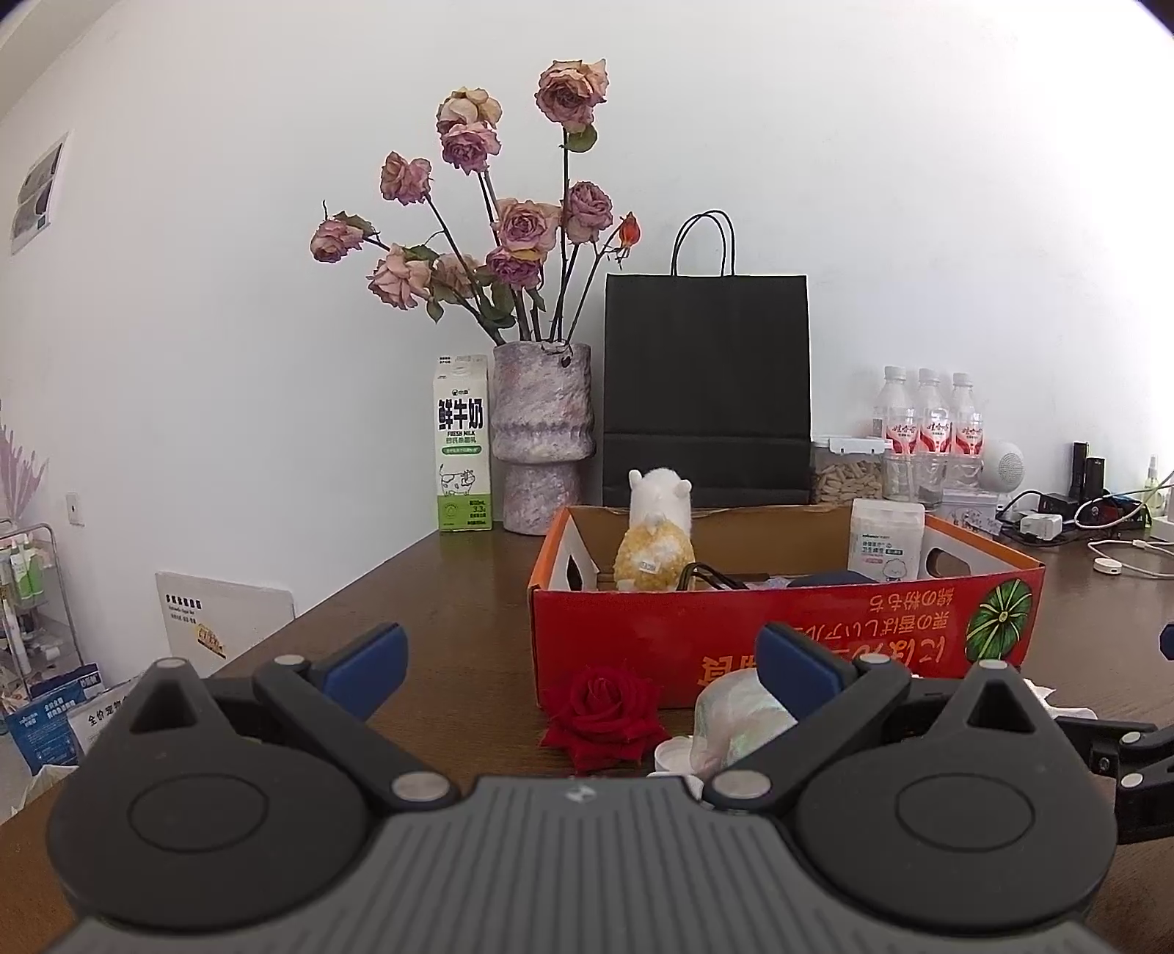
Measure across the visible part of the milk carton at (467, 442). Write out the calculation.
True size ~ 7.0 cm
Opposite edges: (435, 443), (489, 442)
Apparent size = sqrt((489 - 435)**2 + (443 - 442)**2) = 54 px
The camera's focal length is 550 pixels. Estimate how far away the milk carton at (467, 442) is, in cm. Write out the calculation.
Depth = focal length * true size / apparent size = 550 * 7.0 / 54 = 71.3 cm
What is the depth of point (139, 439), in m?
0.888
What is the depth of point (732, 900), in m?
0.040
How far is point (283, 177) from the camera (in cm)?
76.4
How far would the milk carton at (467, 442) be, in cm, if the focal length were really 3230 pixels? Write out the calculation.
Depth = focal length * true size / apparent size = 3230 * 7.0 / 54 = 418.7 cm
